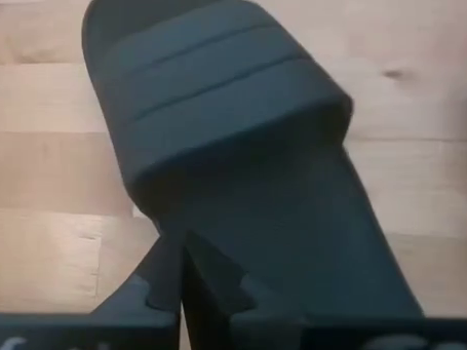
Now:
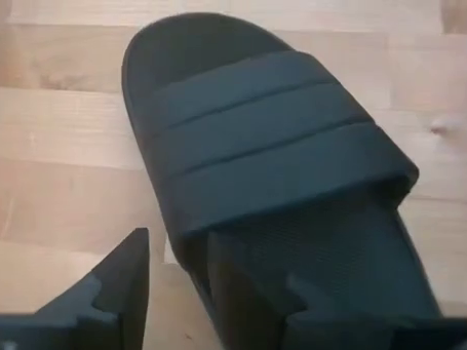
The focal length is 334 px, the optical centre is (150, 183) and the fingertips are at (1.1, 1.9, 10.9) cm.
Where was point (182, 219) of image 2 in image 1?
[134, 161]
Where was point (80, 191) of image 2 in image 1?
[53, 156]
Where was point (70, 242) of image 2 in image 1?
[47, 204]
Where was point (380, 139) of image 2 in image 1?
[314, 71]
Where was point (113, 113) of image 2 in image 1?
[80, 82]
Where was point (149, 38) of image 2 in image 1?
[102, 2]
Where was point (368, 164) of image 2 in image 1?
[303, 93]
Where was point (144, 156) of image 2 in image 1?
[104, 112]
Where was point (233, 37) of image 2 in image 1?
out of view
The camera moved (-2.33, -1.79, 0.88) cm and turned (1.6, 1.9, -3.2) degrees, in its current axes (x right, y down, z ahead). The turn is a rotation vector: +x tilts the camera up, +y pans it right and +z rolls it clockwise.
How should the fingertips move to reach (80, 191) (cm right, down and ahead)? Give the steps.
In image 1: (53, 156)
Lens distortion: small
With the camera's turn undone = (53, 156) rotated by (-1.6, -1.9, 3.2) degrees = (43, 159)
Disparity in x = 43 - 80 = -37 px
Pixels from centre = 43 - 150 = -107 px
Depth = (focal length · move right - pixels from centre · move ahead) / disparity = (334 · (-2.33) - (-107) · 0.88) / (-37) = (-778.22 - (-94.16)) / (-37) = -684.06 / (-37) = 18.5 cm
Right of the camera = (x - centre x) · depth / focal length = (80 - 150) · 18.5 / 334 = -3.9 cm
Down from the camera = (y - centre y) · depth / focal length = (191 - 183) · 18.5 / 334 = 0.4 cm
From the fingertips = (right, down, depth) - fingertips = (-3.9, 0.4, 18.5) - (1.1, 1.9, 10.9) = (-5.0, -1.5, 7.6) cm
Between the fingers? no
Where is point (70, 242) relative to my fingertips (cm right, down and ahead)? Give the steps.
In image 1: (47, 204)
Lens distortion: small
With the camera's turn undone = (47, 204) rotated by (-1.6, -1.9, 3.2) degrees = (33, 207)
Disparity in x = 33 - 70 = -37 px
Pixels from centre = 33 - 150 = -117 px
Depth = (focal length · move right - pixels from centre · move ahead) / disparity = (334 · (-2.33) - (-117) · 0.88) / (-37) = (-778.22 - (-102.96)) / (-37) = -675.26 / (-37) = 18.3 cm
Right of the camera = (x - centre x) · depth / focal length = (70 - 150) · 18.3 / 334 = -4.4 cm
Down from the camera = (y - centre y) · depth / focal length = (242 - 183) · 18.3 / 334 = 3.2 cm
From the fingertips = (right, down, depth) - fingertips = (-4.4, 3.2, 18.3) - (1.1, 1.9, 10.9) = (-5.5, 1.3, 7.4) cm
Between the fingers? no
